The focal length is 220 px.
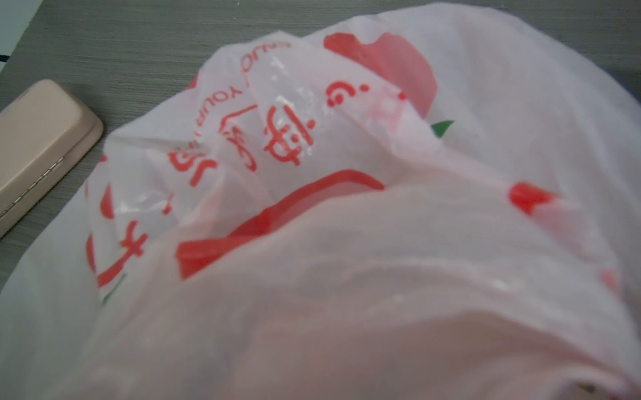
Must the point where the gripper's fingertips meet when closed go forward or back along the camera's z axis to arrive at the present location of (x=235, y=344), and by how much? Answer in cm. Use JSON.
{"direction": "back", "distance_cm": 1.8}

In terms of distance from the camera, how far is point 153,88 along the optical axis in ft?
0.797

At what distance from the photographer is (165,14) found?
27.1 cm

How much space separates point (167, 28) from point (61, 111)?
0.142m

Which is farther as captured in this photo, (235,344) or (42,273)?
(42,273)

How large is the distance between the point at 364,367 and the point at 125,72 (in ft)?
1.139

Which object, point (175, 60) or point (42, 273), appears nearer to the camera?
point (42, 273)

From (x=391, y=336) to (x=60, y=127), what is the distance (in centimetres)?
31.0

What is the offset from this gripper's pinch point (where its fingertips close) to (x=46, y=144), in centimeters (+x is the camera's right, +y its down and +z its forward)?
(-23.0, -9.8, 10.4)

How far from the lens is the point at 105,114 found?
0.239 metres

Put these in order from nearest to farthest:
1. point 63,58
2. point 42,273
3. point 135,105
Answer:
point 42,273, point 135,105, point 63,58

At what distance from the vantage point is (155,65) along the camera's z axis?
0.251 m

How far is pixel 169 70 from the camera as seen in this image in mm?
247

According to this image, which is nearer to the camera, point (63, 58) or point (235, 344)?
point (235, 344)

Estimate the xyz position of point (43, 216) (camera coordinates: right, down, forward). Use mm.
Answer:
(-250, 13, 213)

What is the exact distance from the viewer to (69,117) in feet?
0.673

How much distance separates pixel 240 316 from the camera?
13.6 centimetres

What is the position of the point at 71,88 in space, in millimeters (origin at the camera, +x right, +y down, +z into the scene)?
(-265, -120, 253)

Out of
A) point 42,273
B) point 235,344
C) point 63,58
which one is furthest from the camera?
point 63,58

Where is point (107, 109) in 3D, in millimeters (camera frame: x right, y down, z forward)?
(-214, -93, 241)

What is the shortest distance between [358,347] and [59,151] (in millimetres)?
293

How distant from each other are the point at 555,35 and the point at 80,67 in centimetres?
49.7

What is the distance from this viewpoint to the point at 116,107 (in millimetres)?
240

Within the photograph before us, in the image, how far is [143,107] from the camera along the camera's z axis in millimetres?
237

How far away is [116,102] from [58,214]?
0.120 m

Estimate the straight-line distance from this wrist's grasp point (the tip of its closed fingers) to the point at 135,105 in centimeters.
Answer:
27.4
